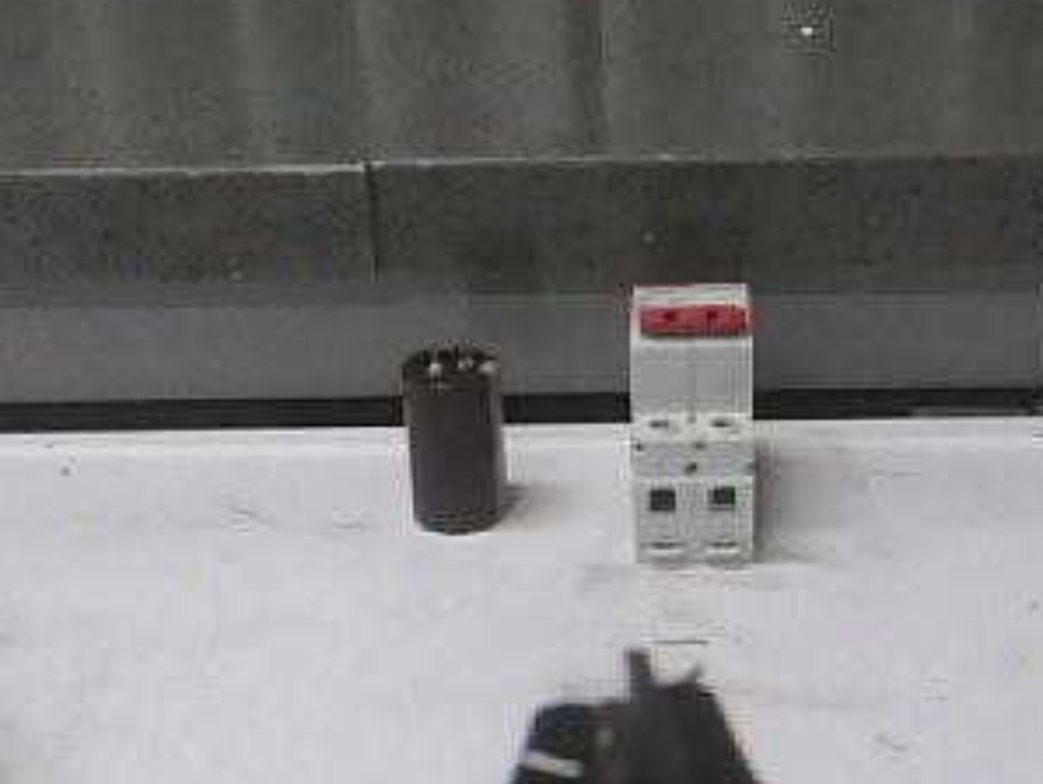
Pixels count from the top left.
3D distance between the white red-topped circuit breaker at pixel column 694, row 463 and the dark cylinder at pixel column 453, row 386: 8 centimeters
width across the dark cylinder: 3 centimeters
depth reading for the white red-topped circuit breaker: 49 centimeters
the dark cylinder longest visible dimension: 6 centimeters
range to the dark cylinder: 51 centimeters
